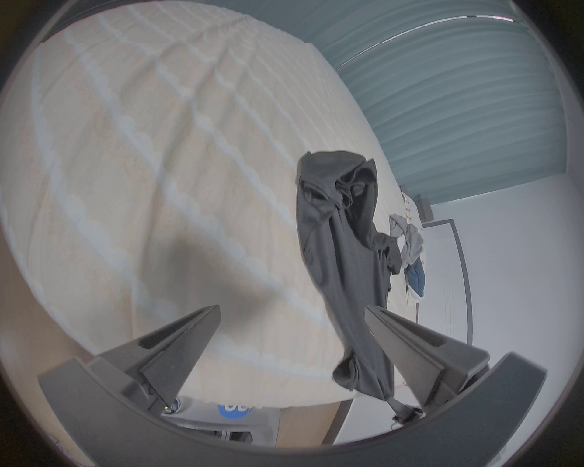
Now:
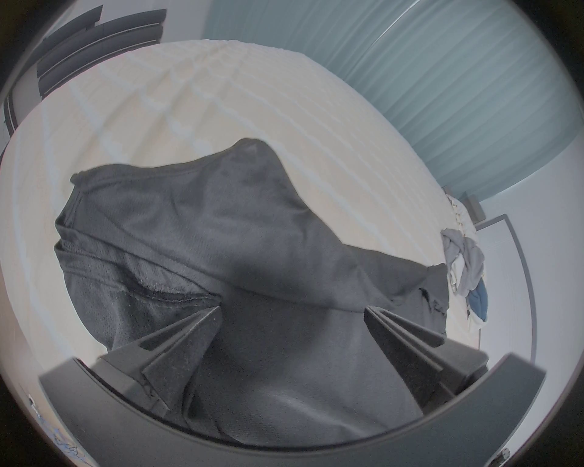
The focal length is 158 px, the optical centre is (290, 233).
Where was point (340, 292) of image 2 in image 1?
[320, 218]
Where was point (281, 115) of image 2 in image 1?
[289, 94]
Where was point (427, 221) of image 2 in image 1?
[380, 203]
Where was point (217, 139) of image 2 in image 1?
[250, 99]
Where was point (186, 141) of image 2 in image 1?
[230, 93]
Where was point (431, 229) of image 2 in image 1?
[382, 211]
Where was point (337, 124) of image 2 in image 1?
[326, 111]
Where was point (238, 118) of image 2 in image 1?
[262, 87]
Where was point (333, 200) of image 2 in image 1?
hidden
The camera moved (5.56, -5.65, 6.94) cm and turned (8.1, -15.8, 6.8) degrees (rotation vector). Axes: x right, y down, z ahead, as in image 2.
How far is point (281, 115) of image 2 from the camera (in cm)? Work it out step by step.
Match in image 1: (289, 94)
Lens distortion: too large to triangulate
Depth ~ 21.6 cm
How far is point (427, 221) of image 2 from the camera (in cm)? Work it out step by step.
Match in image 1: (380, 203)
Lens distortion: too large to triangulate
Depth ~ 37.2 cm
